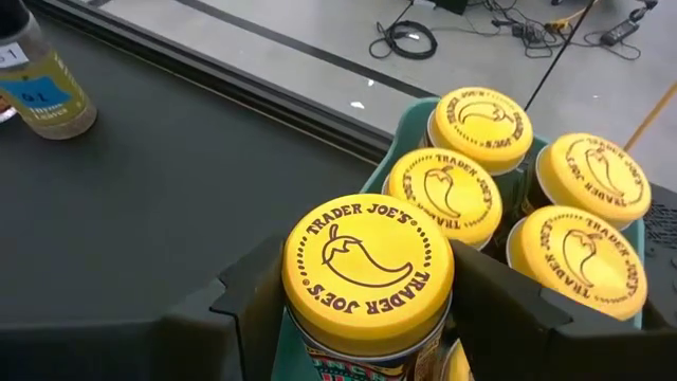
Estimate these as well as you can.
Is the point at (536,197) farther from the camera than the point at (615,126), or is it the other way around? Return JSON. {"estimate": "point at (615,126)"}
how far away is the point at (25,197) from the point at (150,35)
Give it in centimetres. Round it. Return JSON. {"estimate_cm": 18}
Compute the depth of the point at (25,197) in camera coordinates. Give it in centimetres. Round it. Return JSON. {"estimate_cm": 24}
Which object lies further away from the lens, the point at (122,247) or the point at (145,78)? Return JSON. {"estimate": "point at (145,78)"}
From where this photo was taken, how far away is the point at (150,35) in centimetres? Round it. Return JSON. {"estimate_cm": 32}
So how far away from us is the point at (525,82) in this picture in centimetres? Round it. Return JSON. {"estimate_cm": 177}
